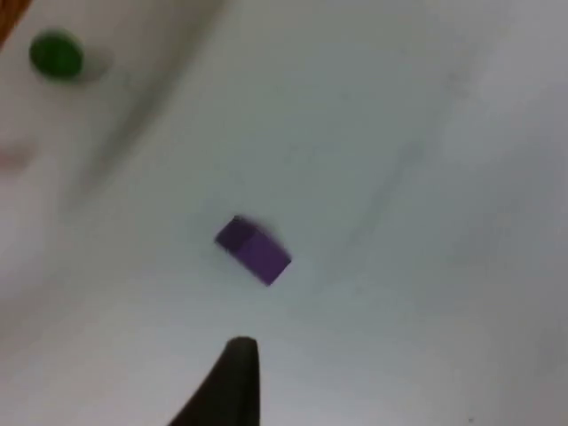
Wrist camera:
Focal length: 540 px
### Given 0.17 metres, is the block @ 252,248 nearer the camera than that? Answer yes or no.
no

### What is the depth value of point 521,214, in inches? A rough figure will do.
~16 inches

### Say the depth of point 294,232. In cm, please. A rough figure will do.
~41 centimetres

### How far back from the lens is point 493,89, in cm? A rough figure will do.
~43 centimetres

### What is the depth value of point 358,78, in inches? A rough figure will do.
~17 inches

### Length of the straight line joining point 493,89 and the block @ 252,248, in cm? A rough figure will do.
~23 centimetres

